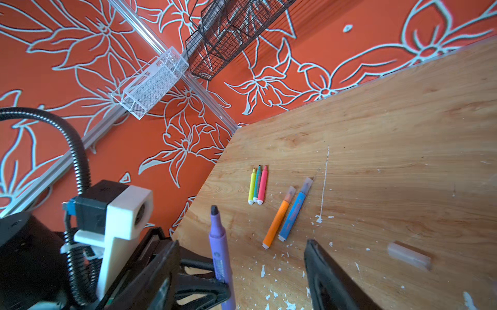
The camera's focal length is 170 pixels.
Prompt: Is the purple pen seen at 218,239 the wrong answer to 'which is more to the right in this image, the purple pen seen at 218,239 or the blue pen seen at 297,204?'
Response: yes

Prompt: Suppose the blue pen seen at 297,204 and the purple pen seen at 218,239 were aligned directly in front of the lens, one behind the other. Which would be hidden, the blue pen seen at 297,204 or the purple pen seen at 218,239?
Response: the blue pen

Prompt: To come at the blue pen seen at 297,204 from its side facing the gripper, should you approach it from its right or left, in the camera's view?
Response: left

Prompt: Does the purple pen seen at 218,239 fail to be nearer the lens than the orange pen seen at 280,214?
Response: no

